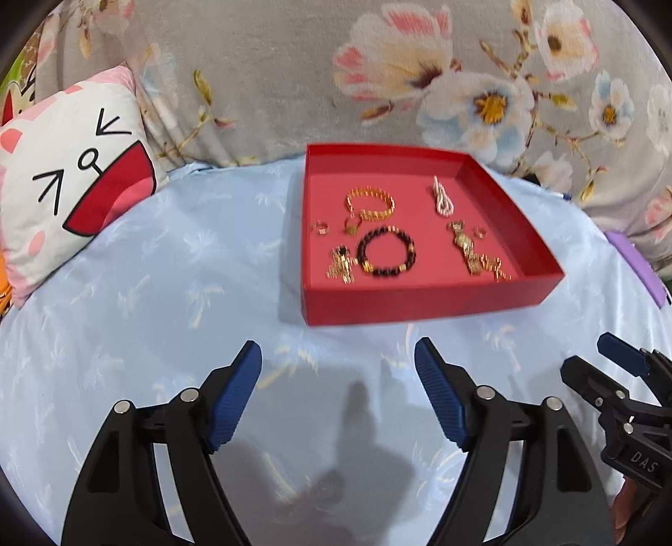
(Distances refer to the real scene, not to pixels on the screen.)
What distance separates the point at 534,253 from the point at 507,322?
90 mm

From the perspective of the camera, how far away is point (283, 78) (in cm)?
30.9

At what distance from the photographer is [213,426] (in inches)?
2.45

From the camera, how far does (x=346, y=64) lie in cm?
29.1

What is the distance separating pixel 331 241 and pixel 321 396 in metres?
0.15

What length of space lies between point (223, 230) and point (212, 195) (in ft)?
0.27

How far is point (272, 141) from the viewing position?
0.40 meters

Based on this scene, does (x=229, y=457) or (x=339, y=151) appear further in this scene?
(x=339, y=151)

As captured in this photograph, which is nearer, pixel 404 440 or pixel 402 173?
pixel 404 440

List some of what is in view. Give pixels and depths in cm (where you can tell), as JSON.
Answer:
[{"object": "cat-face cushion", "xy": [72, 185]}, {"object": "gold watch", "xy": [463, 248], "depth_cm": 25.1}, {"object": "dark bead bracelet", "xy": [386, 252]}, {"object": "gold bangle", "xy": [370, 204]}, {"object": "red tray", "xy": [423, 299], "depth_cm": 17.3}, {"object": "pearl strand", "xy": [442, 200]}]

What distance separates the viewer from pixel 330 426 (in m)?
0.14

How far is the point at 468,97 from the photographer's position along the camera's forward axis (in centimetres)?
30.4

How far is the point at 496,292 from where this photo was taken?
0.581 ft

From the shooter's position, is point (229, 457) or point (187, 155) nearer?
point (229, 457)

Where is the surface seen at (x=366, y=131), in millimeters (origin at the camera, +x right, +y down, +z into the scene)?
(49, -236, 384)

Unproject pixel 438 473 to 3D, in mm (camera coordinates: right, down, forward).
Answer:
(61, 120, 110)

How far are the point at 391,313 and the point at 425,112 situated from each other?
1.144ft

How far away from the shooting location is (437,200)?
30.6 cm
